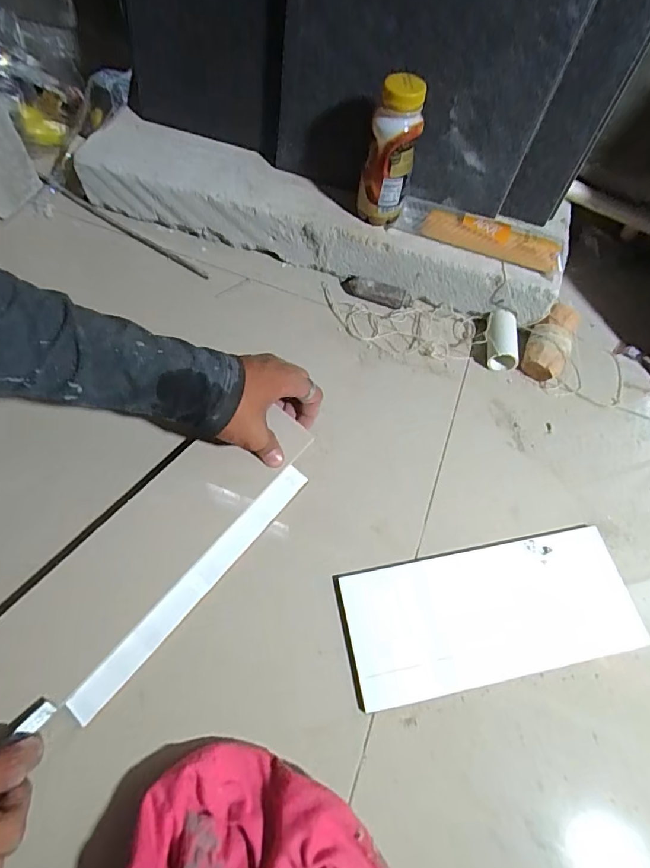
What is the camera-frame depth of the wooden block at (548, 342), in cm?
53.7
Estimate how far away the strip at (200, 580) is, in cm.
40.3
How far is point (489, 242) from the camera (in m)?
0.514
